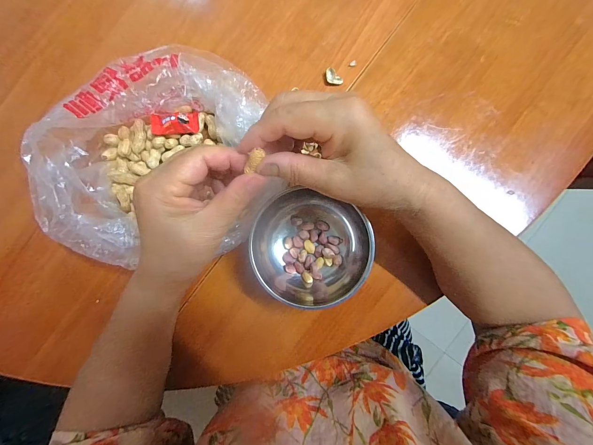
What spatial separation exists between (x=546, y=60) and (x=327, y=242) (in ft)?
1.048

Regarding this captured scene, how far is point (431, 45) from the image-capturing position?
31.3 centimetres

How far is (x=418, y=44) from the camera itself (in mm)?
315

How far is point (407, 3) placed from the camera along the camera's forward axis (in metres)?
0.317

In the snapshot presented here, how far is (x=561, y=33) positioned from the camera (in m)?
0.301

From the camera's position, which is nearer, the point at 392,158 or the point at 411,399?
the point at 392,158

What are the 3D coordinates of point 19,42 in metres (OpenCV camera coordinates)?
(-0.359, -0.233, 0.352)

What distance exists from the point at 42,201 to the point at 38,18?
276 mm

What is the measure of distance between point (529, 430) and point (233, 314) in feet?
0.906

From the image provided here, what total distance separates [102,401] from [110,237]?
0.152 metres

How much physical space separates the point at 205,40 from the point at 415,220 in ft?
1.051

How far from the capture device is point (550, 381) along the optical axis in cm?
21.7

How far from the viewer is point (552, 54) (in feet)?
0.996

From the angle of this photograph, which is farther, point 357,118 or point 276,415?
point 276,415

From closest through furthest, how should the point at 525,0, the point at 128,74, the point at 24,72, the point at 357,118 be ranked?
the point at 357,118 → the point at 128,74 → the point at 525,0 → the point at 24,72

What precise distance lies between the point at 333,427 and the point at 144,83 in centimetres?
39.9

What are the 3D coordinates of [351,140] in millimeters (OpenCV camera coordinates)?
(36, -53, 176)

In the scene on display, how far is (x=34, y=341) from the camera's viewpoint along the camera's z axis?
1.105ft

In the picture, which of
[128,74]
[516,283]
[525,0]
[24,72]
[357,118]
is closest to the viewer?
[357,118]

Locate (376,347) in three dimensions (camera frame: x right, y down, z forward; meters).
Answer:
(0.137, 0.214, 0.463)

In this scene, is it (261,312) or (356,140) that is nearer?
(356,140)

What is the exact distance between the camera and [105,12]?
0.346 metres

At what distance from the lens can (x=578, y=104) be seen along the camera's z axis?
296mm
